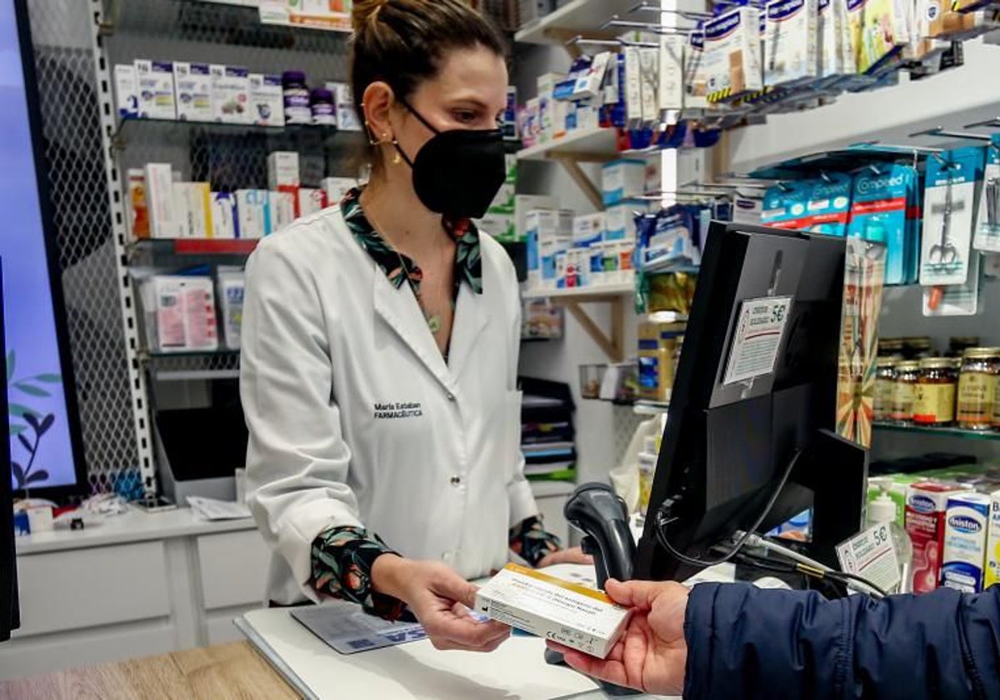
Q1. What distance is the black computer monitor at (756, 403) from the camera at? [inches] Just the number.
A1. 42.2

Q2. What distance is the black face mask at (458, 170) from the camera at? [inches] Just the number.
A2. 53.9

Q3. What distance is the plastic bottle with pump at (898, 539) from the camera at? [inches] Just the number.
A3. 49.3

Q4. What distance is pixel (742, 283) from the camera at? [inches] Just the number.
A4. 38.3

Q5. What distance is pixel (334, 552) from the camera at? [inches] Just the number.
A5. 45.4

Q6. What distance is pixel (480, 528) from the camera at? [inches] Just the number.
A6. 55.0

